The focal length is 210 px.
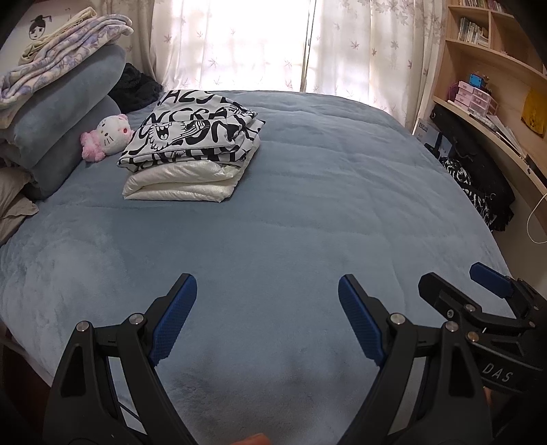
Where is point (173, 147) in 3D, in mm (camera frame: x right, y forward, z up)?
(-229, 441, 176)

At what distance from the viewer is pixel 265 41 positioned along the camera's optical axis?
1.109 meters

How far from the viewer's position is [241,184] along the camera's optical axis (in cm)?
53.4

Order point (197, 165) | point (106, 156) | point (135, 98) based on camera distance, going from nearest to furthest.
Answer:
point (197, 165)
point (106, 156)
point (135, 98)

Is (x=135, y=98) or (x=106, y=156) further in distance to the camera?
(x=135, y=98)

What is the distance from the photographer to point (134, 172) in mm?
462

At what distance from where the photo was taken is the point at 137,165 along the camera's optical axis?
0.447 m

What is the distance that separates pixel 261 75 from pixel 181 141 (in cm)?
123.8

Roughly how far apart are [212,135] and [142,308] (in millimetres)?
408

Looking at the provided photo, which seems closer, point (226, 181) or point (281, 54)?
point (226, 181)

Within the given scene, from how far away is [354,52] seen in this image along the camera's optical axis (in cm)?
108.8

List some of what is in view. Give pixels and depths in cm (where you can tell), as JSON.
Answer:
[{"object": "blue bed", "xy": [308, 205]}, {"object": "pink-white plush cat", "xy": [108, 135], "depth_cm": 60.2}]

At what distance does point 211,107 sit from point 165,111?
0.493 ft

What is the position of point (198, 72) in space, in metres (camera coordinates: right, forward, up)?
(-0.553, 1.252, 1.141)

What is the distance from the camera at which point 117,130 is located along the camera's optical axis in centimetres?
61.9

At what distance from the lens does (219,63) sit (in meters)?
1.215

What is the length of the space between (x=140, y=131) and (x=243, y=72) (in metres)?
1.194

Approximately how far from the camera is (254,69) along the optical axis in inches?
49.65
